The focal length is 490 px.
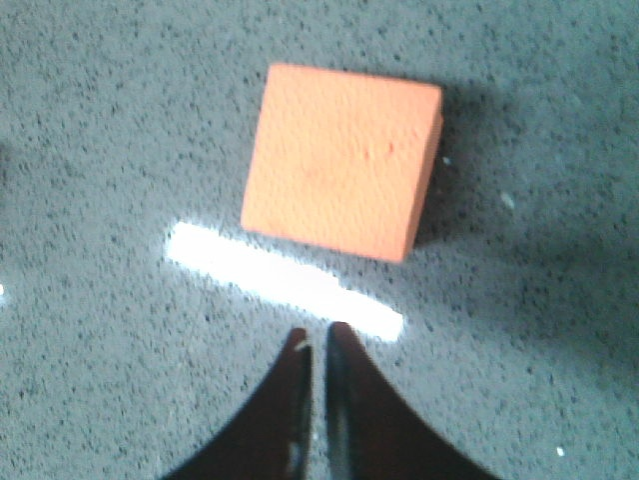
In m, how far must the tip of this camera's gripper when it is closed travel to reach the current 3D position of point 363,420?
0.04

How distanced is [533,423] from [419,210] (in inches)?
4.12

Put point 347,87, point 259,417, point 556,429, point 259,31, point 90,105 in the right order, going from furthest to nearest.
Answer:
1. point 90,105
2. point 259,31
3. point 556,429
4. point 347,87
5. point 259,417

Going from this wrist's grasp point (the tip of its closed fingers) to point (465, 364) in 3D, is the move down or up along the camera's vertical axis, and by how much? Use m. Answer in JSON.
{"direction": "down", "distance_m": 0.028}

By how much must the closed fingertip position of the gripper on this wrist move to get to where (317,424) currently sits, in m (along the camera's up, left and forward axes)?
(-0.062, 0.003, 0.120)

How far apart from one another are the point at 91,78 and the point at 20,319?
13.9 cm

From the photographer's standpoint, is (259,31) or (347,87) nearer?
(347,87)

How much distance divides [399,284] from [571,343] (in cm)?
7.4

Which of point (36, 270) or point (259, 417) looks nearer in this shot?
point (259, 417)

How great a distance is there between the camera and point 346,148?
0.542ft

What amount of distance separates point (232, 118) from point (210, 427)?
156 millimetres

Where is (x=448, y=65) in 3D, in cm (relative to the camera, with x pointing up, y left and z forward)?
(7.1, -5.8, 21.6)

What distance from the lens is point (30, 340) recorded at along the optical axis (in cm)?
27.7

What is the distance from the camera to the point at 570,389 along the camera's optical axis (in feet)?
0.69

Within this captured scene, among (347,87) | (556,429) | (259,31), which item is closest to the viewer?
(347,87)

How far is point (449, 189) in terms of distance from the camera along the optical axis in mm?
218

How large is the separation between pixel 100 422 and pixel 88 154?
0.14 metres

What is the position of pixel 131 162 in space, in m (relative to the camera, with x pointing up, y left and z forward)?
(0.034, 0.096, 0.257)

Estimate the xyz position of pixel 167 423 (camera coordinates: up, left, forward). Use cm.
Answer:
(-10.1, 7.7, 25.7)

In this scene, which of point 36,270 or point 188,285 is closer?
point 188,285

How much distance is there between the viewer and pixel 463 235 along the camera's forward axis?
0.712ft

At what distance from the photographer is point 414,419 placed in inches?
2.96

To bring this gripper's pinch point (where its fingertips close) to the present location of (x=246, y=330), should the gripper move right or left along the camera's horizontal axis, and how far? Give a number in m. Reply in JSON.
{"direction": "left", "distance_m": 0.038}

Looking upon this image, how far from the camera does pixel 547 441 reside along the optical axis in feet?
0.70

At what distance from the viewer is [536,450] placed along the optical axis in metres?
0.21

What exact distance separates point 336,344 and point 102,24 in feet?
0.77

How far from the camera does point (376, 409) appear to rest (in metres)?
0.08
